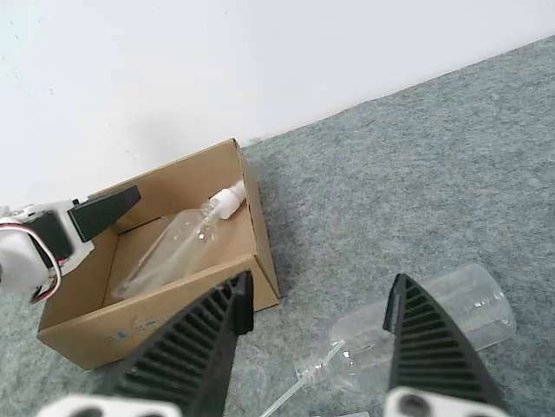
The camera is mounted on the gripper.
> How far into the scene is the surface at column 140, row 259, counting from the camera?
450 millimeters or so.
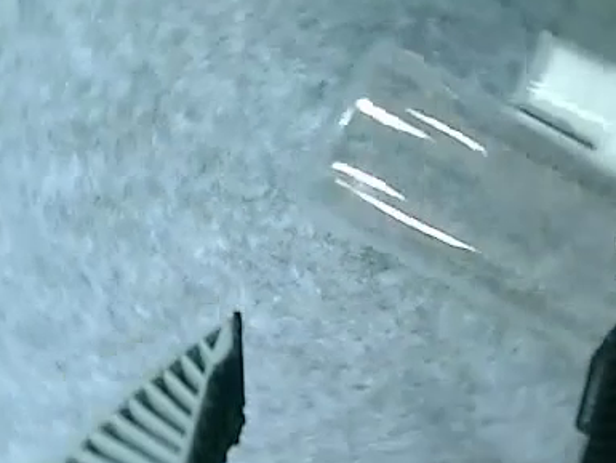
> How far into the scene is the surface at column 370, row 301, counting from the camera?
191 millimeters or so.
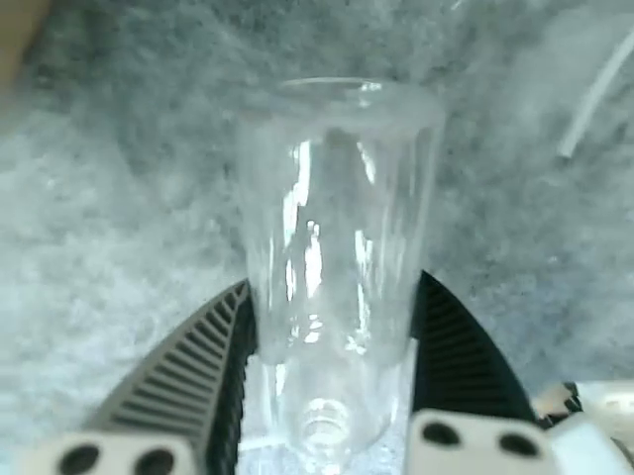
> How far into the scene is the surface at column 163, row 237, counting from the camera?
146 millimeters or so.
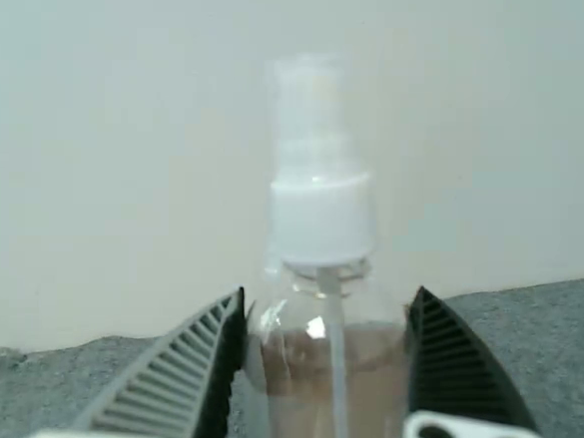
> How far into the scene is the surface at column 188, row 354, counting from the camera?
97 millimeters or so.
